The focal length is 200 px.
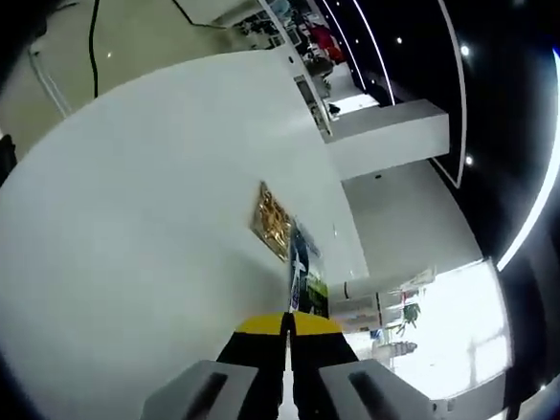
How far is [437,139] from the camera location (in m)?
2.13

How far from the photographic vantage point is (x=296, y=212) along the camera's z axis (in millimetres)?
287

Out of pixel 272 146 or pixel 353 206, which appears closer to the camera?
pixel 272 146

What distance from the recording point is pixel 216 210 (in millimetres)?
139

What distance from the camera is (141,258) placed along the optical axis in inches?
3.02

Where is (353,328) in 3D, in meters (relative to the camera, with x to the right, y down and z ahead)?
(0.118, 0.191, 0.270)

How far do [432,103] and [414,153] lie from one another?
3.055 ft

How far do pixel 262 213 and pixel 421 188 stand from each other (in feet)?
11.82

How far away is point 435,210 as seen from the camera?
250.8cm

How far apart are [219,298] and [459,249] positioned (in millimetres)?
3206

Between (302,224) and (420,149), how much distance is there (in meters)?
2.99

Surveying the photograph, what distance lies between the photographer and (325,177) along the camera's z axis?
0.60m

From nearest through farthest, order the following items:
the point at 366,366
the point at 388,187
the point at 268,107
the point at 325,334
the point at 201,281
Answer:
the point at 366,366 → the point at 325,334 → the point at 201,281 → the point at 268,107 → the point at 388,187

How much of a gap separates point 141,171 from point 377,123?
2.89 metres

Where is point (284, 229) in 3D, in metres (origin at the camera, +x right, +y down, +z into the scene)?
(0.005, 0.022, 0.227)

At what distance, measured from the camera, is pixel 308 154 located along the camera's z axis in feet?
1.58

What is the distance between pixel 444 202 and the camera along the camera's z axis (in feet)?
8.16

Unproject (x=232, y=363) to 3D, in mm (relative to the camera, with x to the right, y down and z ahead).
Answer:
(-19, 59, 60)

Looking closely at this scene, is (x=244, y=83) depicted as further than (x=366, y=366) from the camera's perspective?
Yes

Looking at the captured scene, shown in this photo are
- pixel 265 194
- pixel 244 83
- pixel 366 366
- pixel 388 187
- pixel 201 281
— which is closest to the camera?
pixel 366 366

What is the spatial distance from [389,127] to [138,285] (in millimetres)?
2842

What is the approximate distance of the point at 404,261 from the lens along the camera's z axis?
232.7 centimetres

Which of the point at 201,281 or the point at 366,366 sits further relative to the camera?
the point at 201,281
